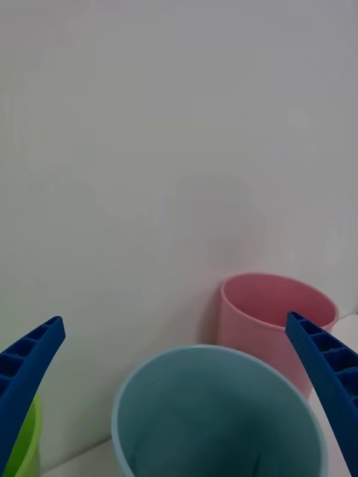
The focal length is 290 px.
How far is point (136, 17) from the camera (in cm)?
28.9
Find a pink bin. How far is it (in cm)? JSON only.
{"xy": [268, 310], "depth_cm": 52.1}
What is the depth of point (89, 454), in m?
0.411
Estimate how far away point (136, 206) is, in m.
0.350
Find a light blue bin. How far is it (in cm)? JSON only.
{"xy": [190, 411], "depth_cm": 32.1}
